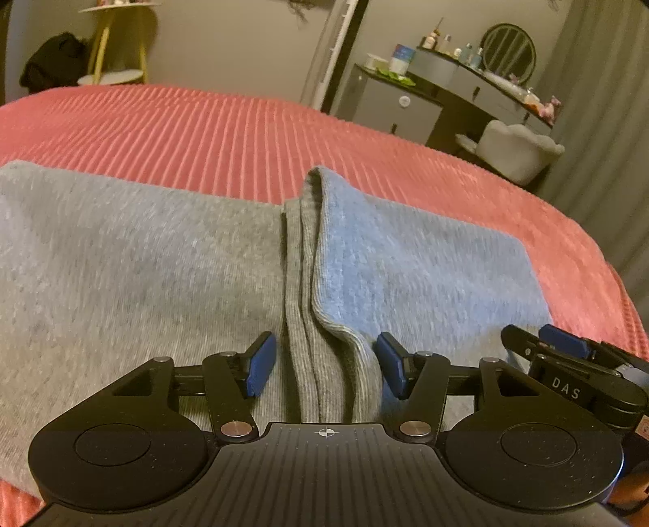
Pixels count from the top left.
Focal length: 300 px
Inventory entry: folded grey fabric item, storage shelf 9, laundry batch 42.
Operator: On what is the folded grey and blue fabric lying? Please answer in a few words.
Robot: On the coral-red ribbed cover
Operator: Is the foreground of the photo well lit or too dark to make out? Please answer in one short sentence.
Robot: The foreground is well lit.
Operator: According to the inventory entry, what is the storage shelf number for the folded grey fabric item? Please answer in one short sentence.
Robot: The storage shelf number is 9.
Operator: Compute the depth of the point at <168, 301> in camera coordinates. Use a full sentence.
Robot: The point at <168, 301> appears at a camera distance of 15.2 centimeters.
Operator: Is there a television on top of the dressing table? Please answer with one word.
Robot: No
